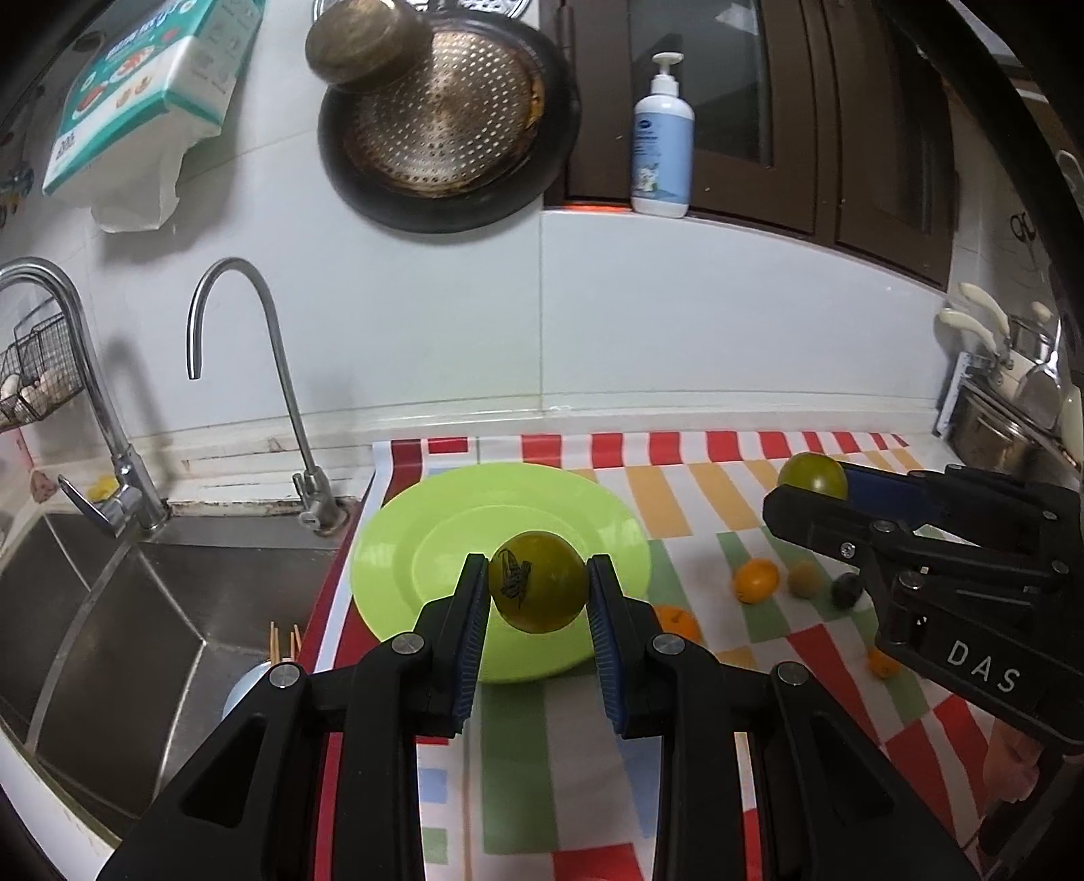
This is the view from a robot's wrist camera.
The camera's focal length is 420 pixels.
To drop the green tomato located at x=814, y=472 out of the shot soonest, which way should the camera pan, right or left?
left
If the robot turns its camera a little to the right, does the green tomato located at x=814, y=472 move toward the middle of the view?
yes
